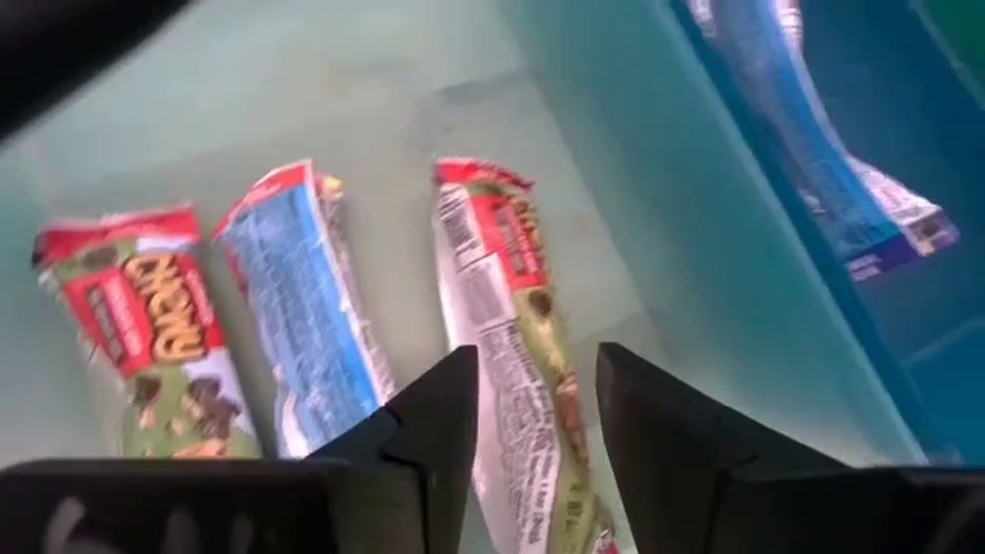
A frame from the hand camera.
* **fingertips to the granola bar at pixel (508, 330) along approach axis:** 2.1 cm.
